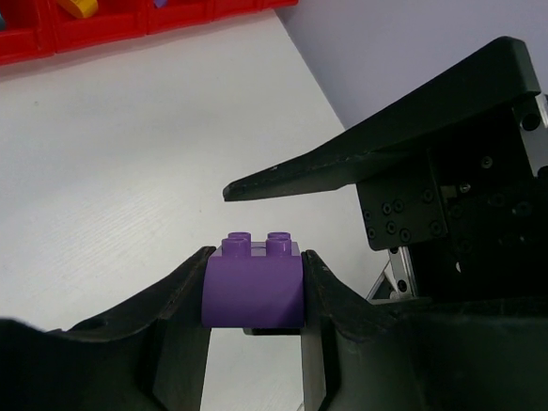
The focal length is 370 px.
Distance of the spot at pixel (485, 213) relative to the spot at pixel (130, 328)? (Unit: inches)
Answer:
5.3
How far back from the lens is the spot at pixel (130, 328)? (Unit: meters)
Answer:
0.070
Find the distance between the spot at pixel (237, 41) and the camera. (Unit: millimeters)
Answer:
604
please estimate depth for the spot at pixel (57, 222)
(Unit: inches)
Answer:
14.2
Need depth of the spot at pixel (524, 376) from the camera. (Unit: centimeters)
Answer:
3.1
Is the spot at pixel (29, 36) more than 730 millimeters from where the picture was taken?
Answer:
No.
